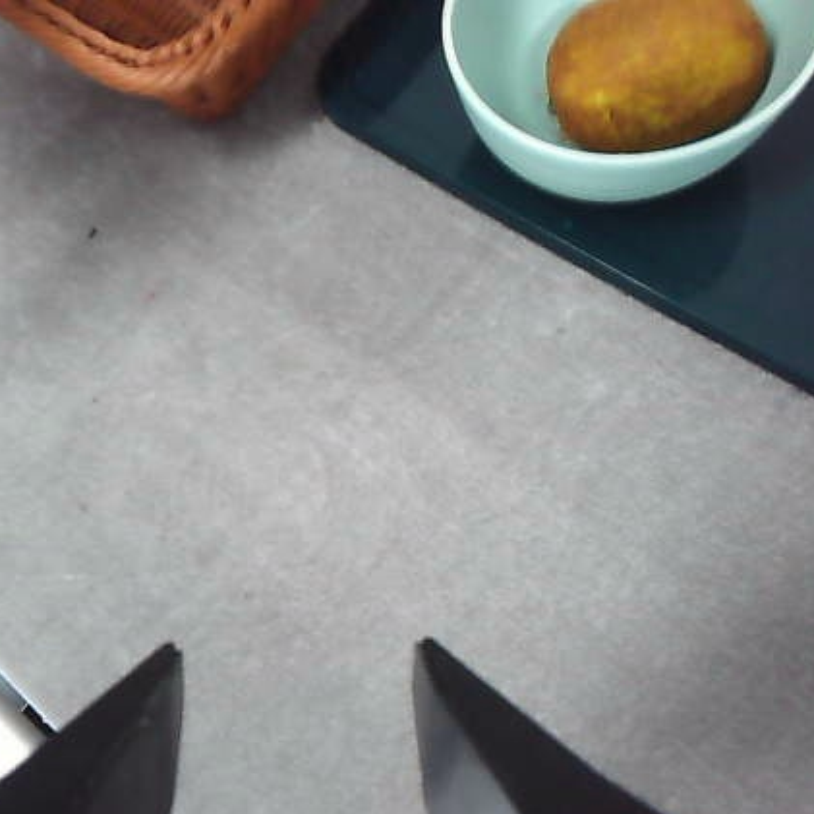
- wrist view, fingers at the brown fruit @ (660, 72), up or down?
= up
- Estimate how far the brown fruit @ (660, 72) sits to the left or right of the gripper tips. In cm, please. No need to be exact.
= right by 12
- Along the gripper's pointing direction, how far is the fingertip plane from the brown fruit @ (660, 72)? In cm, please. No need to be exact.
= 20
